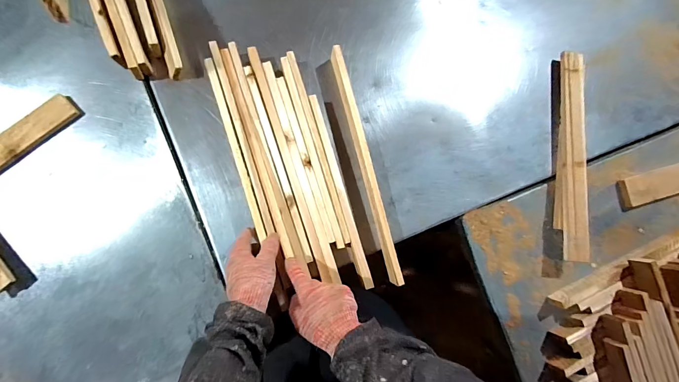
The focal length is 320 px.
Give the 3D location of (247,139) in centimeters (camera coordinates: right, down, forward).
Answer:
(-17.5, -9.7, 60.8)

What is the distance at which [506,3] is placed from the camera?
2.456 ft

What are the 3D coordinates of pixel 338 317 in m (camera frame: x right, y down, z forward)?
(-0.002, 0.192, 0.487)

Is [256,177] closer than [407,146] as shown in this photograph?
Yes

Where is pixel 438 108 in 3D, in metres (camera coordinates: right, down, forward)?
(0.222, -0.185, 0.712)

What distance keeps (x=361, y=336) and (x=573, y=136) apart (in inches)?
25.54

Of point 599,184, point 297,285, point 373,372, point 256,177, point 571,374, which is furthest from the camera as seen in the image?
point 599,184

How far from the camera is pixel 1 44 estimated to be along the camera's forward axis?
616 millimetres

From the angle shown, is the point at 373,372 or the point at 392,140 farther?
the point at 392,140

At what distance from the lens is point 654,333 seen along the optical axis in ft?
2.117

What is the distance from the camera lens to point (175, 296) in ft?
1.954

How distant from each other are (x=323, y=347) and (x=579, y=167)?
66.2cm

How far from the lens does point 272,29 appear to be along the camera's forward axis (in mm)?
699

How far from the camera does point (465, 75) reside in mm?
735

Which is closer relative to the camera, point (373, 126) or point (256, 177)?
point (256, 177)

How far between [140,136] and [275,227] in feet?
1.068

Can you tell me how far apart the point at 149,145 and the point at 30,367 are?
1.431 ft

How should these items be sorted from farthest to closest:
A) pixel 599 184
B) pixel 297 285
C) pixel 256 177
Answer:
pixel 599 184
pixel 256 177
pixel 297 285

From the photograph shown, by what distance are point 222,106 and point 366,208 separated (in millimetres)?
349

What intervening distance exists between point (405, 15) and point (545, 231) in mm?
593

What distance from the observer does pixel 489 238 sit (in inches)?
27.85

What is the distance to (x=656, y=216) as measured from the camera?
2.512 feet

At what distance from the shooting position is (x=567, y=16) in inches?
30.95
